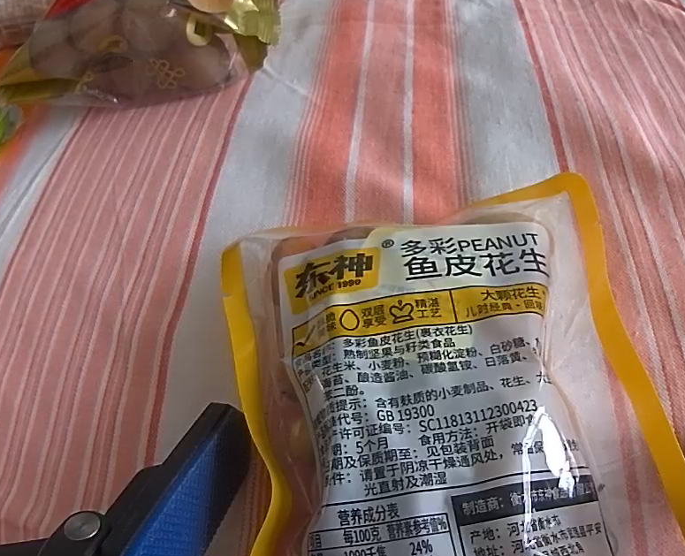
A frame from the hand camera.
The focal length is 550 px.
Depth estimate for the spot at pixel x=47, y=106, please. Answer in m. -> 0.232 meters
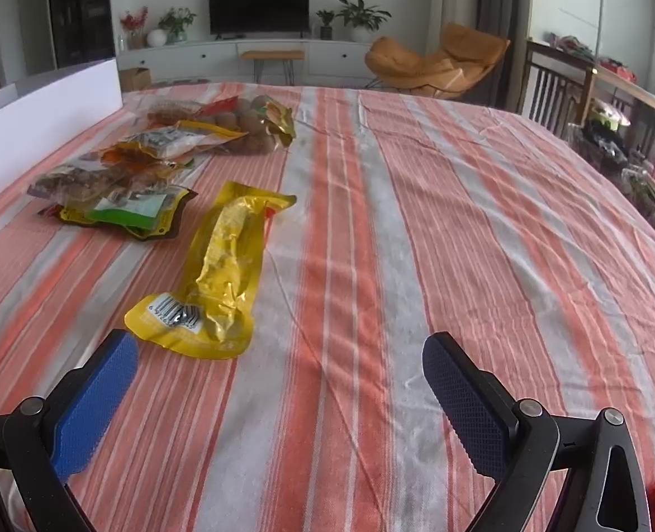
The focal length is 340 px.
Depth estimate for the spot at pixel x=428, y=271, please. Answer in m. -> 0.225 meters
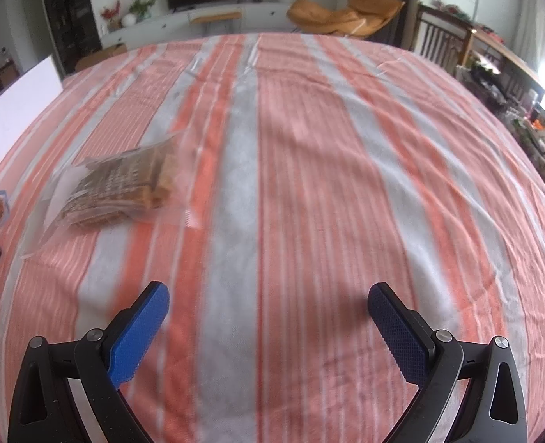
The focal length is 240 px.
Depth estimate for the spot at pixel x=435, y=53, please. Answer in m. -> 1.226 meters
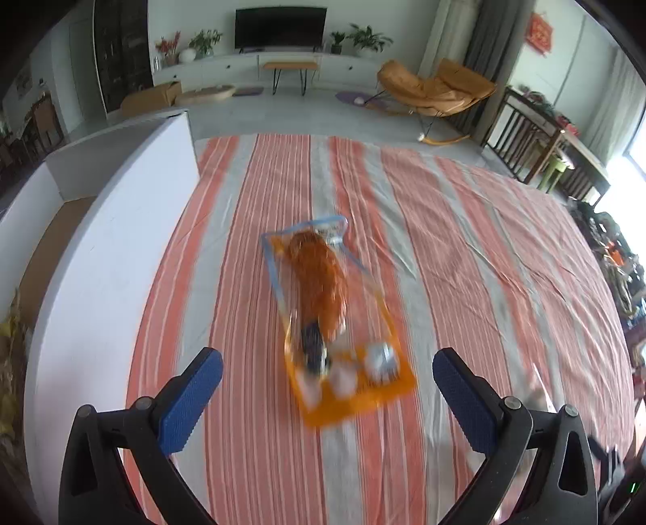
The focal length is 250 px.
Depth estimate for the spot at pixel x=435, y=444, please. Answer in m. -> 0.147 meters
